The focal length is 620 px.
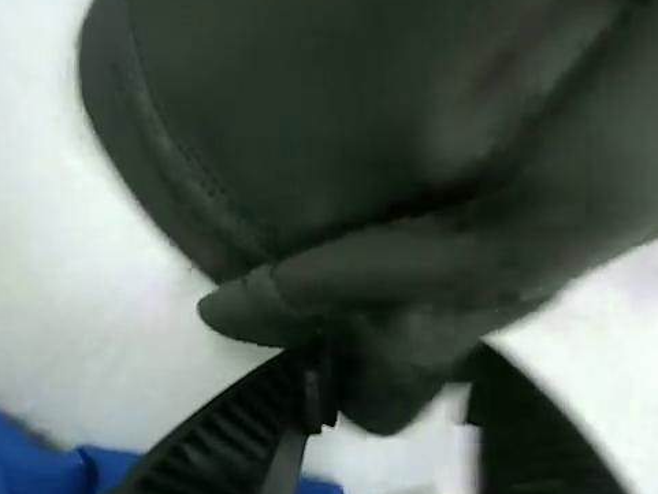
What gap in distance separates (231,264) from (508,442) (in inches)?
2.70

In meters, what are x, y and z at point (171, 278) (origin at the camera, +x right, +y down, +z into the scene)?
(-0.035, 0.007, 0.141)

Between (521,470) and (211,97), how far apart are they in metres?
0.088

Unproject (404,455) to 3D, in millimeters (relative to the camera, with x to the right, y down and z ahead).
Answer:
(18, 50, 147)

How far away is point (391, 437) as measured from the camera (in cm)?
14.6

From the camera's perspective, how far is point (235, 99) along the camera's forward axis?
0.123 meters

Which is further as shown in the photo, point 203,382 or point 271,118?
point 203,382

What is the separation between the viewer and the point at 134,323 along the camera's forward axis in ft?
0.480

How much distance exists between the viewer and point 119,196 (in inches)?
5.38

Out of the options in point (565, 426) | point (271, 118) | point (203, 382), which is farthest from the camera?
point (203, 382)

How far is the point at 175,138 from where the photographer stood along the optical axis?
0.129 metres

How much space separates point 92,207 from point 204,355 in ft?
0.135

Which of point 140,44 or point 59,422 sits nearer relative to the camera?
point 140,44

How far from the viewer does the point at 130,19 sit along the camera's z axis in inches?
4.89

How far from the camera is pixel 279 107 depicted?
0.119 metres

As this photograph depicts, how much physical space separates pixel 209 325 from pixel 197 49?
0.196ft

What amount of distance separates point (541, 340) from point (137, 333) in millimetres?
92

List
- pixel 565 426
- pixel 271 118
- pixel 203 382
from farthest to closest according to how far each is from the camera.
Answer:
pixel 203 382 → pixel 271 118 → pixel 565 426

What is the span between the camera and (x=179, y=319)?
0.144m

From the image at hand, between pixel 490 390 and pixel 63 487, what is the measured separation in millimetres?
102

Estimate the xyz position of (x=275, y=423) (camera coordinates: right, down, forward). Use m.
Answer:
(-0.009, 0.030, 0.104)

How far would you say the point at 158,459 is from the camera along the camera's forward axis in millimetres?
94

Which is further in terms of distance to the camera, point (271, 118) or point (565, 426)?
point (271, 118)
